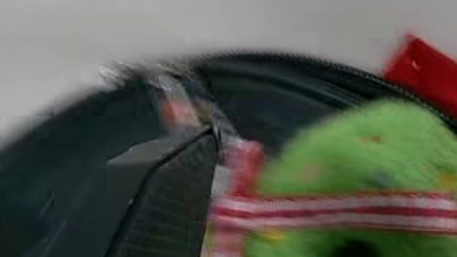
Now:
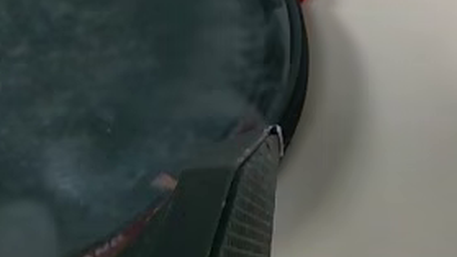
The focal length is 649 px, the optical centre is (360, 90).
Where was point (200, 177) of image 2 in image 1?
on the gripper
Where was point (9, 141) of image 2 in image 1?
out of view
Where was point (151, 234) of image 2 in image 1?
on the gripper
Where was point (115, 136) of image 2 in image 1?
out of view
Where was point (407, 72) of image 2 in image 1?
out of view
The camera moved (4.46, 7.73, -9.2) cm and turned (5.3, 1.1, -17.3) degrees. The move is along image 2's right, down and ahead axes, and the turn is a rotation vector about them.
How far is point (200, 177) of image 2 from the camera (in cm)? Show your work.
Match in image 1: it moves with the camera, so can't triangulate
Depth by eye: about 7.6 cm
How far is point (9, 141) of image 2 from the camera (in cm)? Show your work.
Match in image 1: out of view, so can't triangulate
Depth by eye: about 19.5 cm
